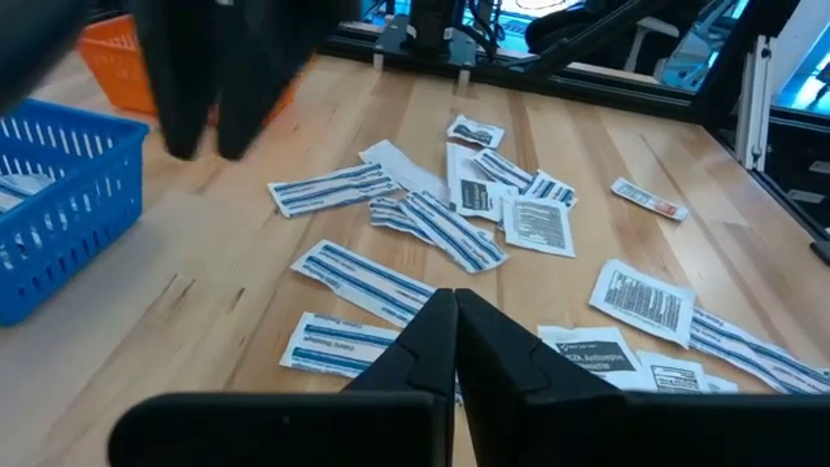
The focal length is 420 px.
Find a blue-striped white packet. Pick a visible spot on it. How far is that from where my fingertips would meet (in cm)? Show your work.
Where the fingertips would meet: at (456, 311), depth ≈ 11.0 cm
Blue-striped white packet: at (350, 186), depth ≈ 30.6 cm
Ahead = object depth − fingertip depth = 30.6 − 11.0 = 19.6 cm
Right of the fingertips ≈ -5.9 cm
Down from the fingertips ≈ -5.6 cm
Distance = √(ahead² + right² + down²) = √(19.6² + (-5.9)² + (-5.6)²) = 21.2 cm
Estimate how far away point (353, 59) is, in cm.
52.6
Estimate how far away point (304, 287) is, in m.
0.228
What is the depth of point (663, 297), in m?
0.258
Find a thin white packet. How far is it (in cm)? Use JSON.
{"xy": [652, 305], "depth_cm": 25.1}
